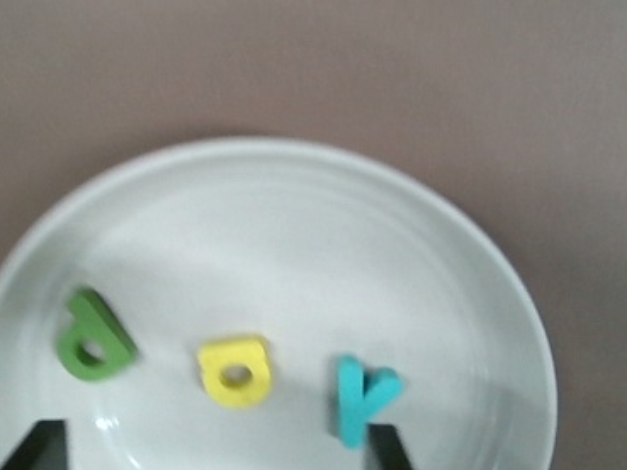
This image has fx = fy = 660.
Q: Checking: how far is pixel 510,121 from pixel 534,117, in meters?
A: 0.008 metres
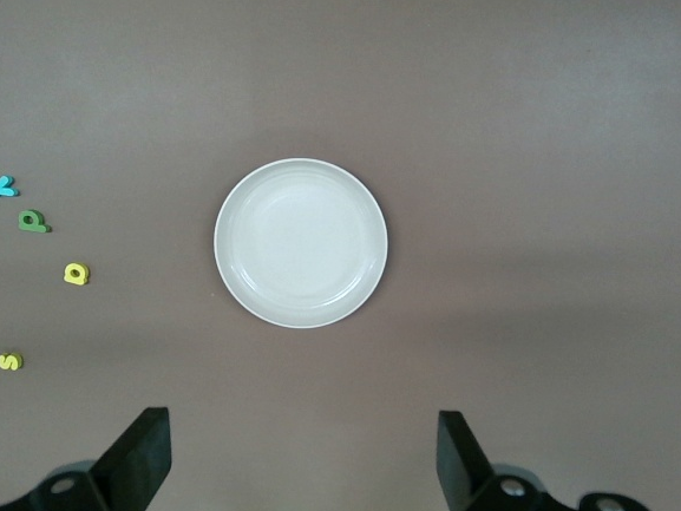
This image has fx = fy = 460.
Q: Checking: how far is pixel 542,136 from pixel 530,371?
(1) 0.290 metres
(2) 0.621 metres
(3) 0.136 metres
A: 1
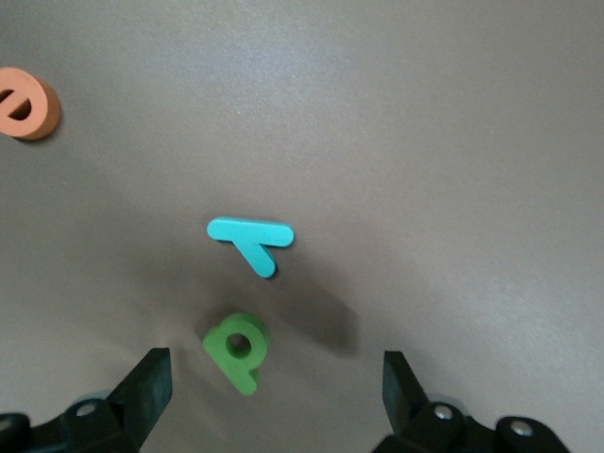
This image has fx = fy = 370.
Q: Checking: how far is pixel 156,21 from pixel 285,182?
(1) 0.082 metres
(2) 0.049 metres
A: 1
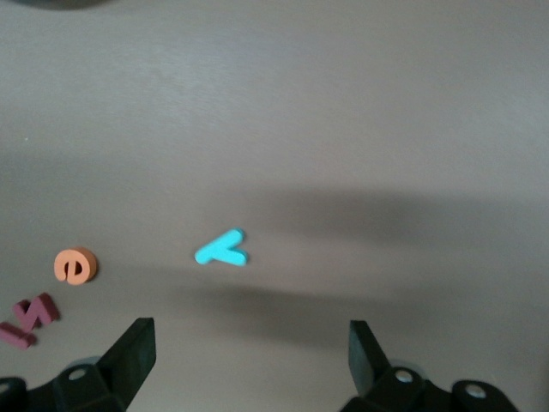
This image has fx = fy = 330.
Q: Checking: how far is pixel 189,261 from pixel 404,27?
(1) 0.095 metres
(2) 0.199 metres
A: 2
